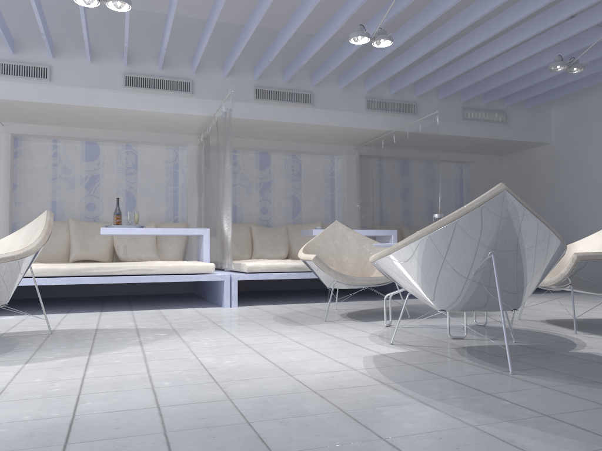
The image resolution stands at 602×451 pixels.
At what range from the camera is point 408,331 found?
3.17m

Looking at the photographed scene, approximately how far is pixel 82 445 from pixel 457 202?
7546 mm

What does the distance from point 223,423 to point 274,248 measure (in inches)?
205

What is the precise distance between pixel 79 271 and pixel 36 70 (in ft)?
7.35

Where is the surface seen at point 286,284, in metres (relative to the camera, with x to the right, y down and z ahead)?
(-0.20, 0.79, 6.96)

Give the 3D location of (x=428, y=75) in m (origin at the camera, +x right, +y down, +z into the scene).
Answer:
(1.64, -1.93, 6.70)

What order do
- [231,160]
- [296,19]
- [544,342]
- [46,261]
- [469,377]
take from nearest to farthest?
1. [469,377]
2. [544,342]
3. [296,19]
4. [231,160]
5. [46,261]

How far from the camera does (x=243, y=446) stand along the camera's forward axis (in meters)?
1.30

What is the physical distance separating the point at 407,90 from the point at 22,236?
490cm

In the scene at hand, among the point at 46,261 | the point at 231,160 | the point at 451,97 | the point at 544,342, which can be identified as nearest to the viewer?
the point at 544,342

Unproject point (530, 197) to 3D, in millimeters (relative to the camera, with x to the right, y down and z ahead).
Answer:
(3387, -412, 7691)

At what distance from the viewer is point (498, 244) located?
2.18 meters

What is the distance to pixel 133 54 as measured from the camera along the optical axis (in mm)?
5486

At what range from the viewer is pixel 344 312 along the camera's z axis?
4200 millimetres

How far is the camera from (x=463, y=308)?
235 centimetres

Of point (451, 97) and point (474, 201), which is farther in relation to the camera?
point (451, 97)

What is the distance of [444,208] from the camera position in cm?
809

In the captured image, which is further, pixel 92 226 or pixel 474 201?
pixel 92 226

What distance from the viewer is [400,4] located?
167 inches

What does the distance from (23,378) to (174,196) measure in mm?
4828

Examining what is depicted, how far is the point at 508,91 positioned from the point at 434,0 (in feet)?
8.55

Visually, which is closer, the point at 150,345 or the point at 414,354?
the point at 414,354

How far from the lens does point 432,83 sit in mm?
6254
